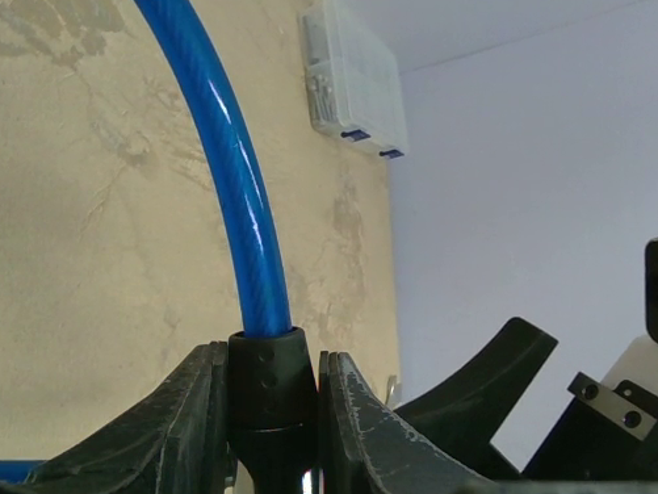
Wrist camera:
**the depth at the point at (45, 443)? Round it. Tell me briefly.**
It's roughly 26 centimeters from the lens.

**the depth at the point at (323, 204)? Round it. Tell me briefly.**
It's roughly 59 centimeters from the lens.

**the depth at the point at (499, 276)? Round it. Tell me briefly.**
It's roughly 74 centimeters from the lens.

**the depth at the point at (469, 218)? Round it. Tell me briefly.**
It's roughly 78 centimeters from the lens.

